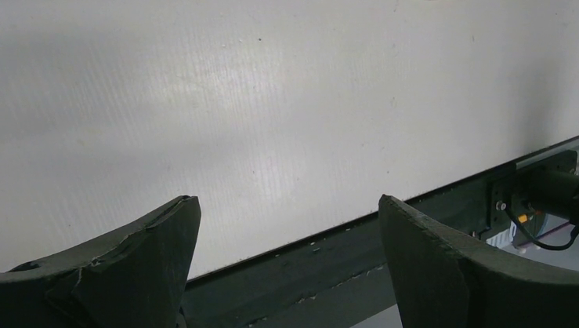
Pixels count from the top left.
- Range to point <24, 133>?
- 9 in.
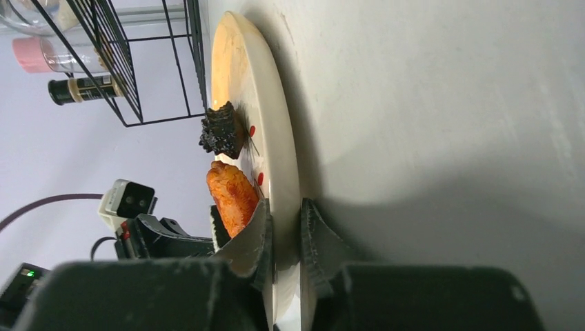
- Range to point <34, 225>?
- 26 in.
